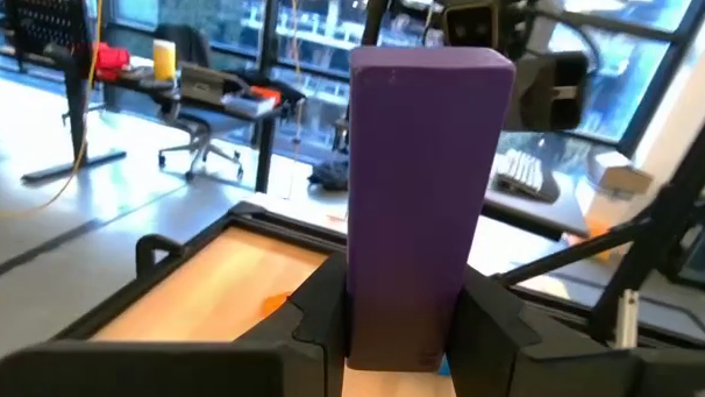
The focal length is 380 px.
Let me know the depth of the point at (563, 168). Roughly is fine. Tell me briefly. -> Along the camera's viewing axis, the point at (563, 168) is 11 ft out.
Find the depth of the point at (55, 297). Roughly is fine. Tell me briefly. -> The point at (55, 297) lies at roughly 5 ft from the camera.
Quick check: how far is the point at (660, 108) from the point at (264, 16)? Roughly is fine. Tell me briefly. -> The point at (660, 108) and the point at (264, 16) sit about 11 ft from each other.
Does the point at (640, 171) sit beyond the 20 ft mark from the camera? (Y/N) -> N.
